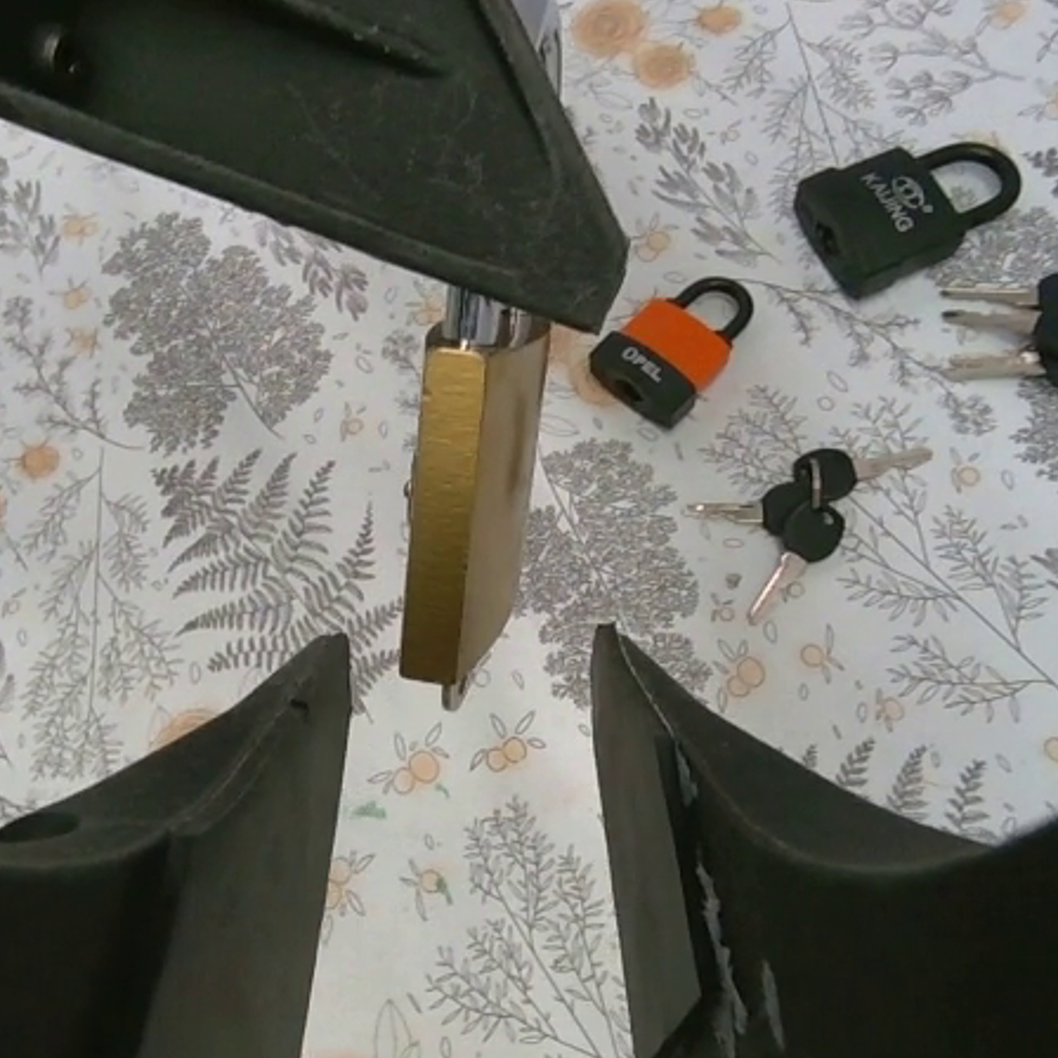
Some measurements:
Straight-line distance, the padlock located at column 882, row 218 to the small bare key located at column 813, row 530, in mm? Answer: Best guess: 136 millimeters.
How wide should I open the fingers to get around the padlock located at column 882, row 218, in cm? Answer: About 5.3 centimeters, judging by the image.
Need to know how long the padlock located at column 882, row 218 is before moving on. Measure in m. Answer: Approximately 0.091 meters.
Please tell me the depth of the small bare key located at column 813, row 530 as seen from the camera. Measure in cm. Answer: About 35.8 centimeters from the camera.
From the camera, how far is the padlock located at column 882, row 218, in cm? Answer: It's roughly 38.0 centimeters from the lens.
